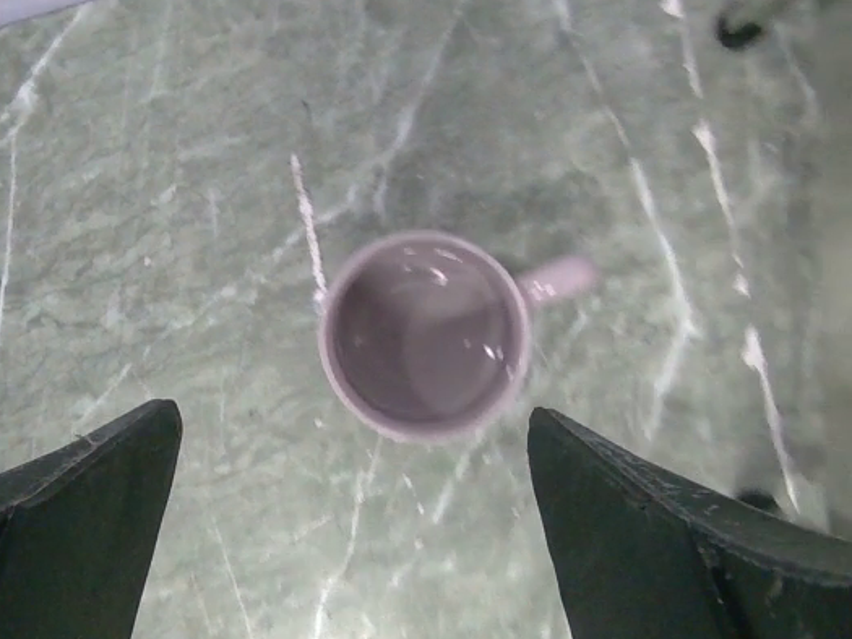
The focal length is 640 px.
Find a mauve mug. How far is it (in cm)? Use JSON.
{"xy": [426, 325], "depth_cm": 35.6}
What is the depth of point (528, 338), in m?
0.270
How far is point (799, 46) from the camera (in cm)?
33.6
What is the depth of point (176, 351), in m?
0.368
